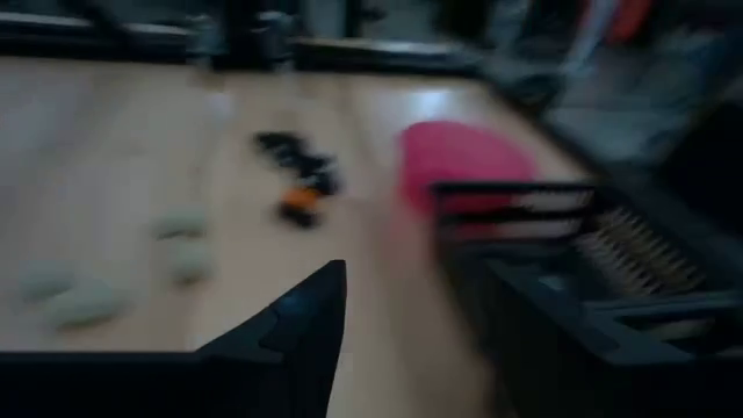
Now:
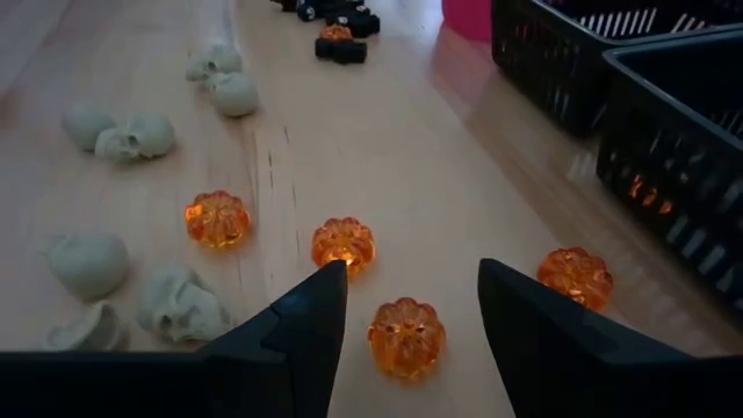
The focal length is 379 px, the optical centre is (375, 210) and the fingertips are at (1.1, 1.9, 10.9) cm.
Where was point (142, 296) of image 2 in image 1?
out of view
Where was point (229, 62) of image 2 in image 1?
[193, 222]
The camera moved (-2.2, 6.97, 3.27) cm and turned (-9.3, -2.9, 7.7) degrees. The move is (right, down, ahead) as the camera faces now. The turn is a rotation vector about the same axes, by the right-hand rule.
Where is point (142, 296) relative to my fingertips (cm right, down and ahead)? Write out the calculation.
In image 1: out of view, so can't triangulate
Depth by eye ~ 11.3 cm
Right of the camera ~ -7.1 cm
Down from the camera ~ 2.6 cm
From the fingertips = (right, down, depth) - fingertips = (-7.1, 2.6, 11.3) - (1.1, 1.9, 10.9) = (-8.2, 0.7, 0.4) cm
Between the fingers? no
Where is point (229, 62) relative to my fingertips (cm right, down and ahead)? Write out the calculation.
In image 1: (193, 222)
Lens distortion: small
With the camera's turn undone = (193, 222) rotated by (9.3, 2.9, -7.7) degrees = (215, 183)
Disparity in y = 183 - 62 = 121 px
Pixels from centre = 183 - 210 = -27 px
Depth = (focal length * move down - pixels from centre * move ahead) / disparity = (379 * 6.97 - (-27) * 3.27) / 121 = (2641.63 - (-88.29)) / 121 = 2729.92 / 121 = 22.6 cm
Right of the camera ~ -8.8 cm
Down from the camera ~ -9.0 cm
From the fingertips = (right, down, depth) - fingertips = (-8.8, -9.0, 22.6) - (1.1, 1.9, 10.9) = (-9.9, -10.9, 11.7) cm
Between the fingers? no
